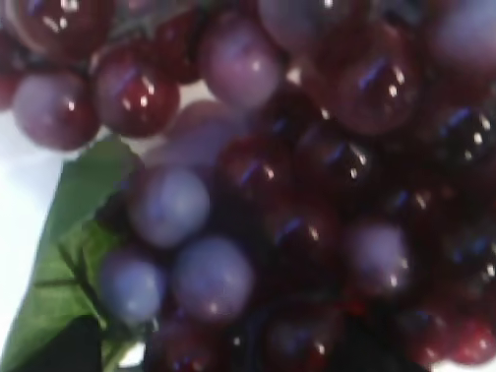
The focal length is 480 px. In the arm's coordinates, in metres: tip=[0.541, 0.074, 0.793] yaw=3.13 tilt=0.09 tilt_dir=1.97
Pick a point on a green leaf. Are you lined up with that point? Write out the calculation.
Green leaf: pixel (75, 256)
Spot straight below the gripper: (217, 347)
Gap right in the picture ≈ -0.031 m
Gap up in the picture ≈ 0.027 m
Picture right, in the arm's axes = (cos(yaw), sin(yaw)) = (cos(3.13), sin(3.13)) = (-1.000, 0.012)
Picture up, in the arm's axes = (-sin(yaw), cos(yaw)) = (-0.012, -1.000)
Move = gap right × picture right + gap up × picture up = -0.031 × (-1.000, 0.012) + 0.027 × (-0.012, -1.000) = (0.031, -0.027) m
Target = tip + move = (0.541, 0.074) + (0.031, -0.027) = (0.572, 0.047) m
Distance to move = √(0.031² + (-0.027)²) = 0.041 m
Lined up (within 0.02 m)? 0.041 ≥ 0.02, so no
